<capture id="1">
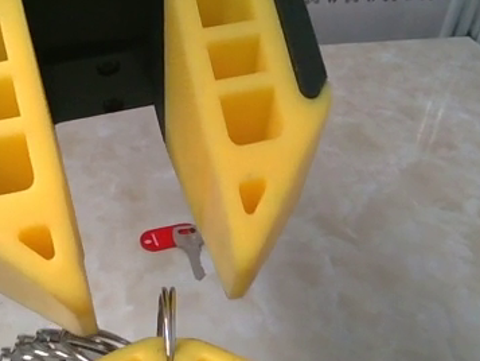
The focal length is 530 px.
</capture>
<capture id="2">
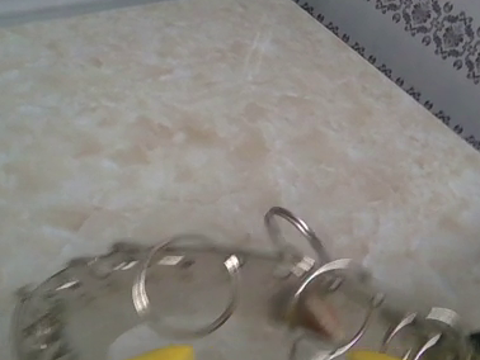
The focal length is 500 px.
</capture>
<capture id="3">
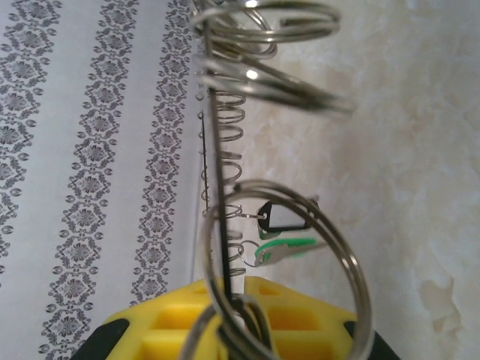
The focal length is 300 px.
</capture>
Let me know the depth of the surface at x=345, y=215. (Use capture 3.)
Approximately 32 centimetres

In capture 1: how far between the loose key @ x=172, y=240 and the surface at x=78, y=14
Approximately 30 centimetres

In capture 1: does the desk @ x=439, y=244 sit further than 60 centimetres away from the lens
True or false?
False

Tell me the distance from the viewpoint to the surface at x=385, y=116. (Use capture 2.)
Approximately 64 centimetres

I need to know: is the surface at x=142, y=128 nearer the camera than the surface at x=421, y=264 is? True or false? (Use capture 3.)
False

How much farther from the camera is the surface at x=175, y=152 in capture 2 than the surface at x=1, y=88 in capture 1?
40 centimetres

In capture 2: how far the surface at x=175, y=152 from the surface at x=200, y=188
Approximately 5 centimetres

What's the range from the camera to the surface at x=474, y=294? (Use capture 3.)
Approximately 22 centimetres

